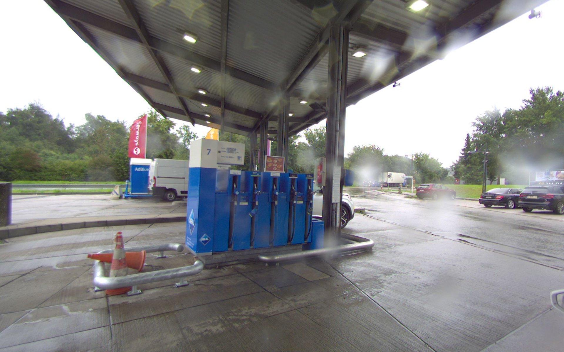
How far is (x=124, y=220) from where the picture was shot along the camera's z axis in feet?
28.1

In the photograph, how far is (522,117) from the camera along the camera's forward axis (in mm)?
42024

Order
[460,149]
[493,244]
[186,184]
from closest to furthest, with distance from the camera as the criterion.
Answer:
1. [186,184]
2. [493,244]
3. [460,149]

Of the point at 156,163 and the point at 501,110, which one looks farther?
the point at 501,110

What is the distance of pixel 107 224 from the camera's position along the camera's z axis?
8.29 metres

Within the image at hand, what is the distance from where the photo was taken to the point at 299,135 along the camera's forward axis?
56584 millimetres

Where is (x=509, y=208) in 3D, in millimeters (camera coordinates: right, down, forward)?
(13779, 1803, 17711)

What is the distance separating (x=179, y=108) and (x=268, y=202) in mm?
17622

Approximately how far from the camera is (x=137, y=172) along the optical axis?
18.7 m

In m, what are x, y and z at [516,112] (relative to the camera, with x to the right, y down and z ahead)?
(34.45, -9.40, 42.93)

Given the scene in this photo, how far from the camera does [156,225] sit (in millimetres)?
8342

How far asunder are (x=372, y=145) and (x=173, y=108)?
219ft

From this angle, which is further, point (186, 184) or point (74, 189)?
point (74, 189)

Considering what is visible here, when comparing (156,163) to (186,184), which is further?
(156,163)

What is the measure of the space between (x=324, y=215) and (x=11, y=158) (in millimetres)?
43524

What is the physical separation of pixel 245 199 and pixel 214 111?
1608 cm

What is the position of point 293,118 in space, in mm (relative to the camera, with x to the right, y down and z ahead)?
(604, -3764, 19153)

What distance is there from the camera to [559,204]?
16.5 metres

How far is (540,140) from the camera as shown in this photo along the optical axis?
133ft

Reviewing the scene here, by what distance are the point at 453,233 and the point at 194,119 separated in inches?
848

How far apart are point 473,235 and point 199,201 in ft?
25.6

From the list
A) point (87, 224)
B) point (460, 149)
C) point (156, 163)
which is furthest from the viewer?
point (460, 149)

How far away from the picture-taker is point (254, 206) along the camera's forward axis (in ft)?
16.4
